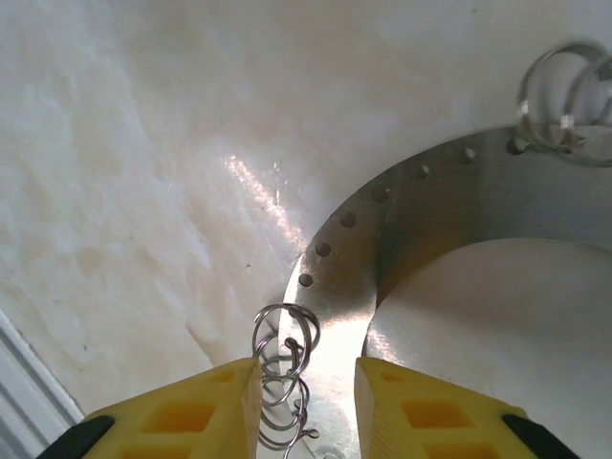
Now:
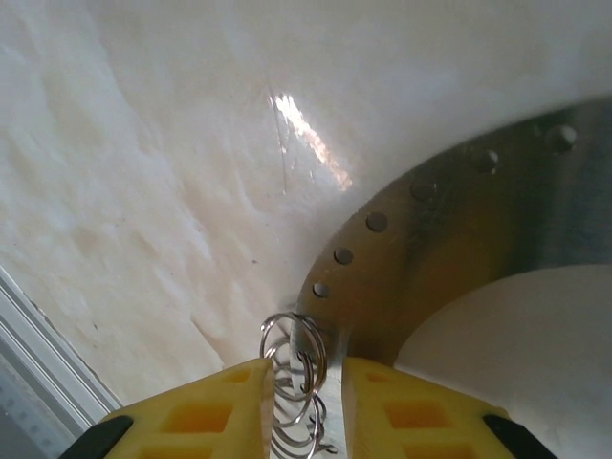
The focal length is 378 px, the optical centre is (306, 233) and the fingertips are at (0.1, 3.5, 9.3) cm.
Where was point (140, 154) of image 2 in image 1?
[154, 180]
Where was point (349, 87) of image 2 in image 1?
[326, 126]
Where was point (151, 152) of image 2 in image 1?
[165, 178]
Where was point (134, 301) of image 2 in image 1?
[130, 316]
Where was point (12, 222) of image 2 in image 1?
[14, 249]
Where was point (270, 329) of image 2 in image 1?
[261, 322]
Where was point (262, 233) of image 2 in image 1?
[256, 240]
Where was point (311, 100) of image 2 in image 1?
[298, 135]
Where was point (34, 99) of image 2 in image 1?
[62, 138]
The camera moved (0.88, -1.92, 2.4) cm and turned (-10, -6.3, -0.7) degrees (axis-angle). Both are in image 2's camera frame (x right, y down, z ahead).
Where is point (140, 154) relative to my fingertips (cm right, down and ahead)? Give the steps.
Same point in image 1: (154, 180)
Lens distortion: small
Without the rotation = (154, 180) rotated by (10, 6.3, 0.7) degrees = (197, 112)
Parallax in x = 197 - 140 = 57 px
Pixels from centre = 197 - 306 = -109 px
Depth = (focal length * move right - pixels from centre * move ahead) / parallax = (378 * 0.88 - (-109) * 2.4) / 57 = (332.64 - (-261.6)) / 57 = 594.24 / 57 = 10.4 cm
Right of the camera = (x - centre x) * depth / focal length = (140 - 306) * 10.4 / 378 = -4.6 cm
Down from the camera = (y - centre y) * depth / focal length = (154 - 233) * 10.4 / 378 = -2.2 cm
Offset = (right, down, depth) - fingertips = (-4.6, -2.2, 10.4) - (0.1, 3.5, 9.3) = (-4.7, -5.7, 1.1) cm
Would closing now pinch that exact spot? no
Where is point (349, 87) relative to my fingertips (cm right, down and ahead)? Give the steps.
Same point in image 1: (326, 126)
Lens distortion: small
Without the rotation = (326, 126) rotated by (10, 6.3, 0.7) degrees = (373, 49)
Parallax in y = 49 - 87 = -38 px
Pixels from centre = 49 - 233 = -184 px
Depth = (focal length * move down - pixels from centre * move ahead) / parallax = (378 * (-1.92) - (-184) * 2.4) / (-38) = (-725.76 - (-441.6)) / (-38) = -284.16 / (-38) = 7.5 cm
Right of the camera = (x - centre x) * depth / focal length = (349 - 306) * 7.5 / 378 = 0.9 cm
Down from the camera = (y - centre y) * depth / focal length = (87 - 233) * 7.5 / 378 = -2.9 cm
Offset = (right, down, depth) - fingertips = (0.9, -2.9, 7.5) - (0.1, 3.5, 9.3) = (0.8, -6.4, -1.8) cm
Would closing now pinch that exact spot? no
